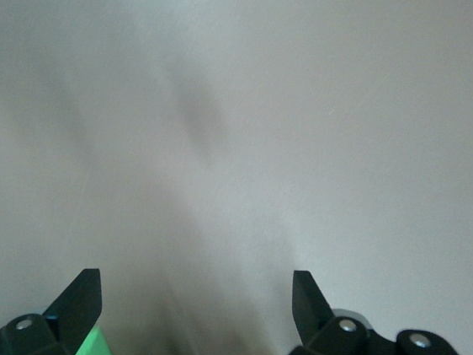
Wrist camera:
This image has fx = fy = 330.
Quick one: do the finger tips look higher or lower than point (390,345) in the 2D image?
higher
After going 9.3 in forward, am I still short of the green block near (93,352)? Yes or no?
no
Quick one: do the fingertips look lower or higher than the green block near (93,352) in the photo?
higher
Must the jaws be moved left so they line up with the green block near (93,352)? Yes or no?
yes
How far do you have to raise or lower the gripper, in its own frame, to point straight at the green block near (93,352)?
down by 4.0 in
